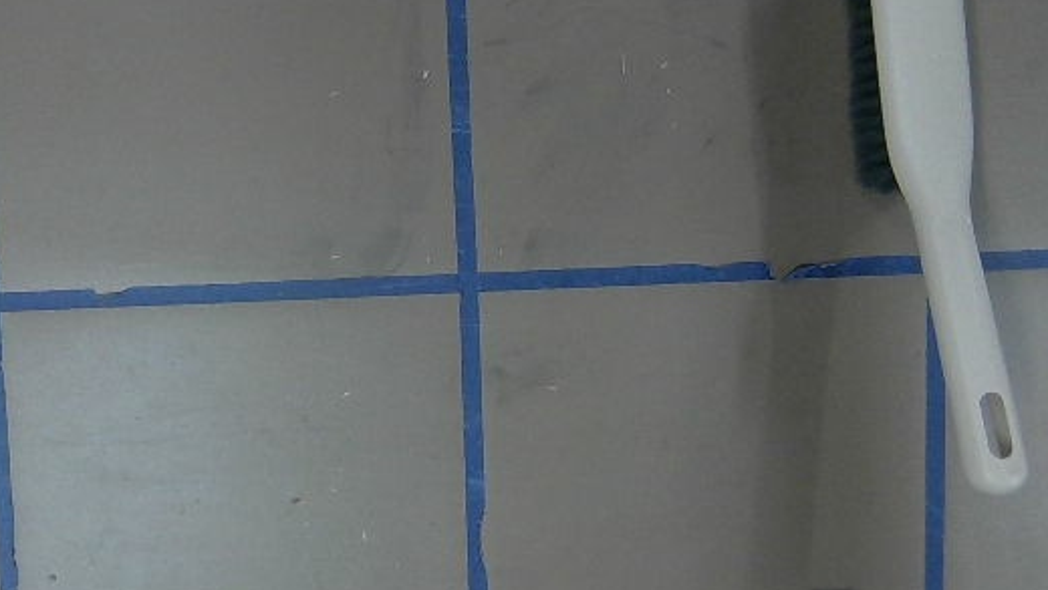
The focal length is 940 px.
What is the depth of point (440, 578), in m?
0.49
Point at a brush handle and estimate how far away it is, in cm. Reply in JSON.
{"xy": [980, 401], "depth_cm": 40.2}
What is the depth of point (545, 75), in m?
0.47
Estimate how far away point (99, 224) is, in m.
0.47
